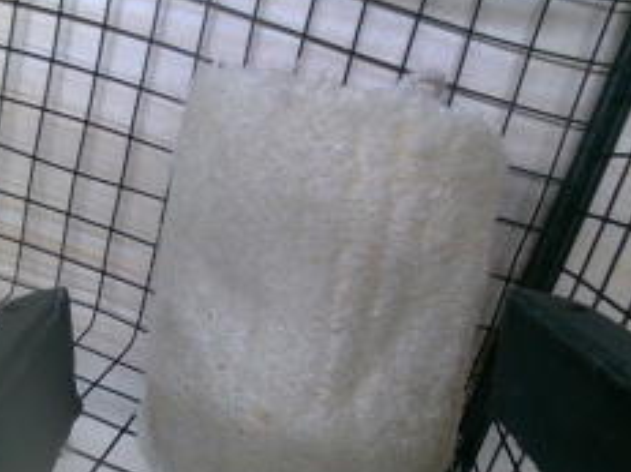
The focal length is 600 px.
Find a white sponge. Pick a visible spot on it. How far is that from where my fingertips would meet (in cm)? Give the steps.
Where the fingertips would meet: at (278, 320), depth ≈ 11.2 cm
White sponge: at (323, 298), depth ≈ 9.3 cm
Forward = object depth - fingertip depth = 9.3 - 11.2 = -1.9 cm
Right of the fingertips ≈ 0.6 cm
Down from the fingertips ≈ -0.5 cm
Distance = √(forward² + right² + down²) = √((-1.9)² + 0.6² + (-0.5)²) = 2.1 cm
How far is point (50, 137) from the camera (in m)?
0.17
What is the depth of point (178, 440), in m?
0.11
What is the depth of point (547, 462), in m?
0.08
